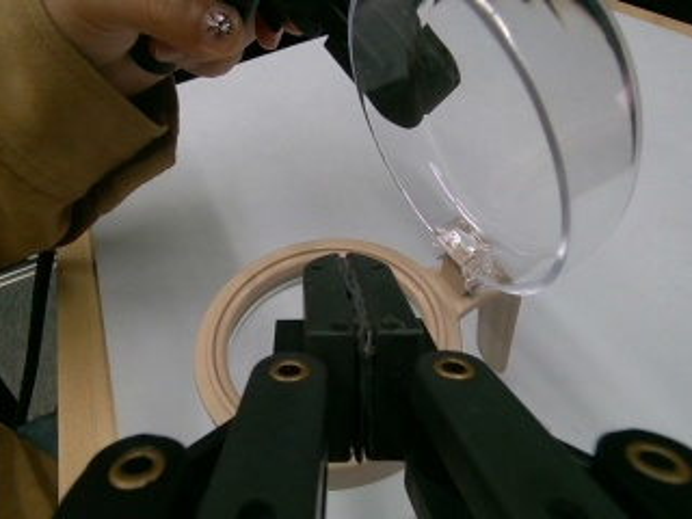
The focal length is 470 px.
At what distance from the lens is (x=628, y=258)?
266 millimetres

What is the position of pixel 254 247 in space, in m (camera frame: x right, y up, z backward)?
(-0.059, 0.008, -0.294)

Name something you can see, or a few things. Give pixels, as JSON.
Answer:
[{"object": "lid", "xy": [513, 130]}]

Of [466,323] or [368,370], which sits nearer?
[368,370]

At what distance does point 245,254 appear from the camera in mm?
291

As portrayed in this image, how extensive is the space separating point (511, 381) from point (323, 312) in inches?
6.55

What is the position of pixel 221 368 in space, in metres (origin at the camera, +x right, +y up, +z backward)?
(-0.036, -0.032, -0.134)

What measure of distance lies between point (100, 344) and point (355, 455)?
0.22 meters

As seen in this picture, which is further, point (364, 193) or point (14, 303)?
point (14, 303)

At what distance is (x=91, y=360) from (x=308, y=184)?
0.582 ft

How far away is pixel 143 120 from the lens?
21.0 cm

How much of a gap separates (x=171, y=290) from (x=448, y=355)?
0.23 m

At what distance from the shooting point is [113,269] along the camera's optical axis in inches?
11.38

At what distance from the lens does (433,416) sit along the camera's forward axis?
0.211ft

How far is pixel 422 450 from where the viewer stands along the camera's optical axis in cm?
7.3

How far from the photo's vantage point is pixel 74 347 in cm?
25.4

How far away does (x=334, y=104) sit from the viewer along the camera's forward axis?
399 millimetres
